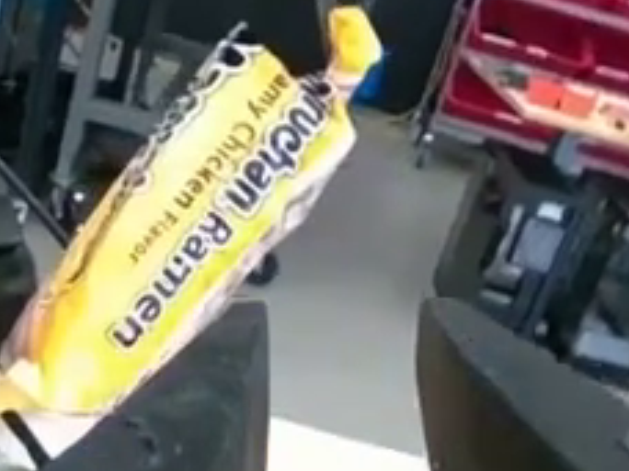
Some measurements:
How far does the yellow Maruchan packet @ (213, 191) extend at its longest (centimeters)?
11.9 centimeters
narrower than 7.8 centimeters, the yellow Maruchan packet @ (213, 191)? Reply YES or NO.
YES
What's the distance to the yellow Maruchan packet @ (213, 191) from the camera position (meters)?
0.205 meters
